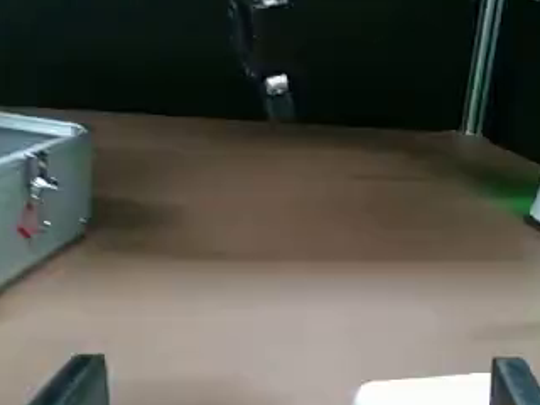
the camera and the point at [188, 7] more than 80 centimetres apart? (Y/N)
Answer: Y
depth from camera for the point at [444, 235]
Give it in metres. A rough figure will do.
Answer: 0.84 metres
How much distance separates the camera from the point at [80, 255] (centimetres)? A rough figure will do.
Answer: 69 centimetres
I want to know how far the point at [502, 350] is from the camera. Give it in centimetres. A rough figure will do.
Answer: 57 centimetres
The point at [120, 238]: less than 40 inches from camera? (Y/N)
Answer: Y
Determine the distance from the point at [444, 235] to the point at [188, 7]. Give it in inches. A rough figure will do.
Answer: 32 inches
